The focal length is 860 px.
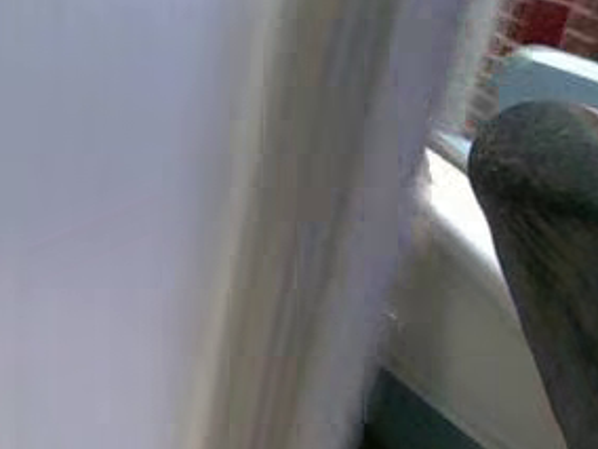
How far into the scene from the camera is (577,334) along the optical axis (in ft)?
0.285

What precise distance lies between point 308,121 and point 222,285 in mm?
51

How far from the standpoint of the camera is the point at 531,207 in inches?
3.70

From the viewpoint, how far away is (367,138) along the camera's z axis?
0.191 metres

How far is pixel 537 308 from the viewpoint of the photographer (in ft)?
0.310

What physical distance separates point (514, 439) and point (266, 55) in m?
0.240

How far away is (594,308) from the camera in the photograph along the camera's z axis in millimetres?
84

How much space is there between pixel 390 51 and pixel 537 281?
0.094 metres

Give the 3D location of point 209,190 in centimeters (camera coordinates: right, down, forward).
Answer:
(-2.2, -0.8, 20.5)

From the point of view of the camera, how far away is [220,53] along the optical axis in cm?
18.5

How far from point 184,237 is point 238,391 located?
0.047 meters

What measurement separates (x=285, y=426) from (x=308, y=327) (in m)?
0.035

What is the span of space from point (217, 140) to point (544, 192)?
0.377ft

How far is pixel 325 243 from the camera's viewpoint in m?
0.207

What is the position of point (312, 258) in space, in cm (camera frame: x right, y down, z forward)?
(0.3, 0.8, 20.9)

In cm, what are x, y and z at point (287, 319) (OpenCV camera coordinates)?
(-0.4, 2.3, 21.9)

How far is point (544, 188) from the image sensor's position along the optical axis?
0.092 meters

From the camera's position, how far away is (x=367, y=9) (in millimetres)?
173
